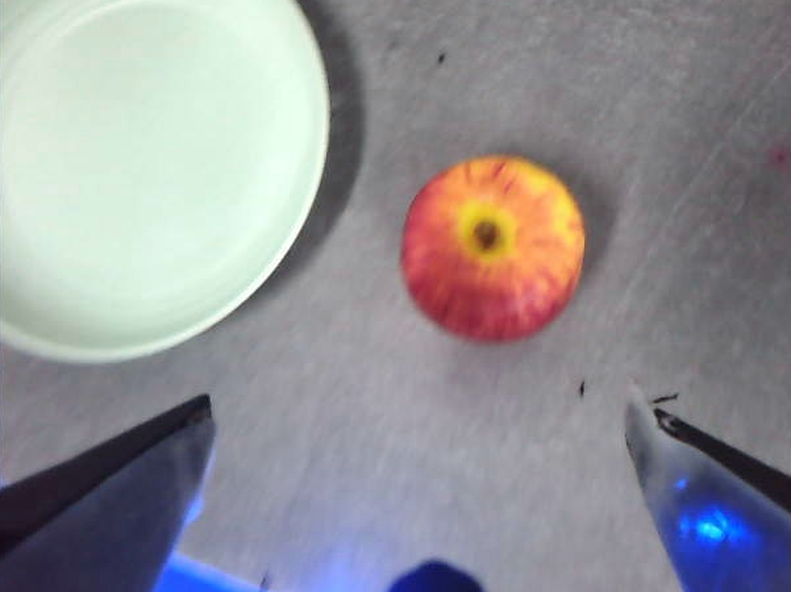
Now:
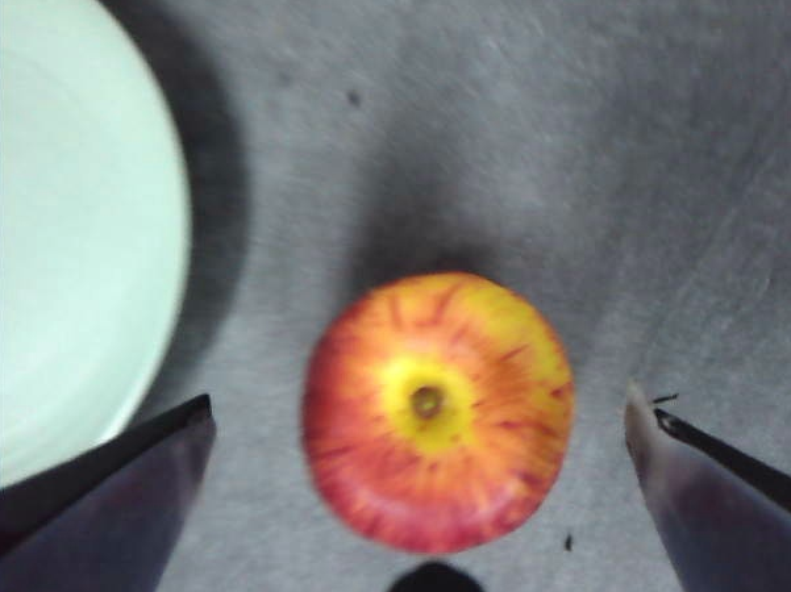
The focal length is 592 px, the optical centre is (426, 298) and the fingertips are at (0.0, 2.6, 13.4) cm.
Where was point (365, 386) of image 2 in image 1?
[445, 218]
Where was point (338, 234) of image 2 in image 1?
[426, 154]
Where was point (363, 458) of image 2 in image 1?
[442, 263]
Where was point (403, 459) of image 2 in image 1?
[468, 265]
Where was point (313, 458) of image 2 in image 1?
[408, 266]
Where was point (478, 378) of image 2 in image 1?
[519, 212]
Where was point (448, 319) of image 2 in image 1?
[502, 175]
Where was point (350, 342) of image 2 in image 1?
[437, 192]
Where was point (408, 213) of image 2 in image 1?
[476, 140]
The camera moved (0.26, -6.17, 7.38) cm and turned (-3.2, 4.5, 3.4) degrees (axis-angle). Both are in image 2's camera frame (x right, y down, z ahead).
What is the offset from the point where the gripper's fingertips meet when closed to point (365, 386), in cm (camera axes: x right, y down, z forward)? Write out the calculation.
Same point in image 1: (445, 218)
Lens distortion: small
Without the rotation = (445, 218) rotated by (3.2, -4.5, -3.4) degrees = (393, 184)
Parallax in y = 184 - 386 = -202 px
Pixels from centre = 184 - 298 = -114 px
Depth = (focal length * move down - pixels from centre * move ahead) / parallax = (592 * (-6.17) - (-114) * 7.38) / (-202) = (-3652.64 - (-841.32)) / (-202) = -2811.32 / (-202) = 13.9 cm
Right of the camera = (x - centre x) * depth / focal length = (365 - 426) * 13.9 / 592 = -1.4 cm
Down from the camera = (y - centre y) * depth / focal length = (386 - 298) * 13.9 / 592 = 2.1 cm
From the fingertips = (right, down, depth) - fingertips = (-1.4, 2.1, 13.9) - (0.0, 2.6, 13.4) = (-1.4, -0.5, 0.5) cm
Between the fingers? maybe
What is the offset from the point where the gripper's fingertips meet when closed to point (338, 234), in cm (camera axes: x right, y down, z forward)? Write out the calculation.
Same point in image 1: (426, 154)
Lens distortion: small
Without the rotation = (426, 154) rotated by (3.2, -4.5, -3.4) degrees = (369, 120)
Parallax in y = 120 - 234 = -114 px
Pixels from centre = 120 - 298 = -178 px
Depth = (focal length * move down - pixels from centre * move ahead) / parallax = (592 * (-6.17) - (-178) * 7.38) / (-114) = (-3652.64 - (-1313.64)) / (-114) = -2339 / (-114) = 20.5 cm
Right of the camera = (x - centre x) * depth / focal length = (338 - 426) * 20.5 / 592 = -3.0 cm
Down from the camera = (y - centre y) * depth / focal length = (234 - 298) * 20.5 / 592 = -2.2 cm
From the fingertips = (right, down, depth) - fingertips = (-3.0, -2.2, 20.5) - (0.0, 2.6, 13.4) = (-3.0, -4.8, 7.1) cm
Between the fingers? no
